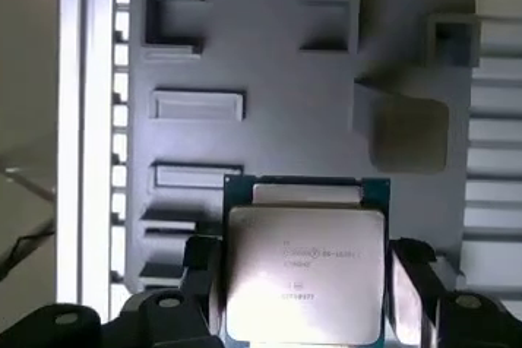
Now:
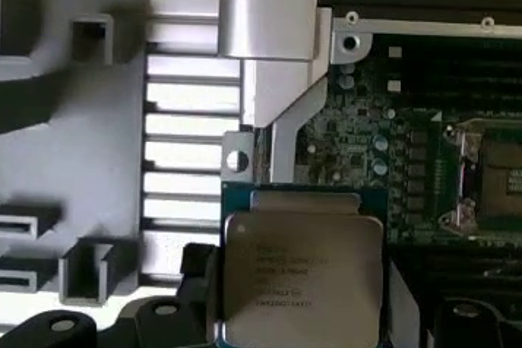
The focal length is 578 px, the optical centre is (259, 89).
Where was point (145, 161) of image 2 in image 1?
[467, 169]
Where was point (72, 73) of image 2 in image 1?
[398, 77]
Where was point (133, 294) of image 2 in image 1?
hidden
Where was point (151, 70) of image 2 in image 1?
[477, 72]
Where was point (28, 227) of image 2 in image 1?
hidden
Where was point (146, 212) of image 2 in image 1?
[466, 222]
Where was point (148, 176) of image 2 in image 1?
[469, 184]
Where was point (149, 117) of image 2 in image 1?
[472, 122]
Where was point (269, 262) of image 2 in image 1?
moved
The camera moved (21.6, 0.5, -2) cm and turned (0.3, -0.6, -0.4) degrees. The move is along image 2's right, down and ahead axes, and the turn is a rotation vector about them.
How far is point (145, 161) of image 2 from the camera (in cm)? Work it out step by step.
Match in image 1: (467, 169)
Lens distortion: small
Without the rotation = (467, 169) rotated by (-0.3, 0.6, 0.4) degrees = (473, 174)
Disparity in x = 473 - 145 = 328 px
Pixels from centre = 473 - 259 = 214 px
Depth = (focal length * move right - pixels from centre * move ahead) / disparity = (578 * 21.6 - 214 * (-2)) / 328 = (12484.8 - (-428)) / 328 = 12912.8 / 328 = 39.4 cm
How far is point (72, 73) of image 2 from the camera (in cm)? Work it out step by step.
Match in image 1: (398, 77)
Lens distortion: small
Without the rotation = (398, 77) rotated by (-0.3, 0.6, 0.4) degrees = (404, 81)
Disparity in x = 404 - 72 = 332 px
Pixels from centre = 404 - 259 = 145 px
Depth = (focal length * move right - pixels from centre * move ahead) / disparity = (578 * 21.6 - 145 * (-2)) / 332 = (12484.8 - (-290)) / 332 = 12774.8 / 332 = 38.5 cm
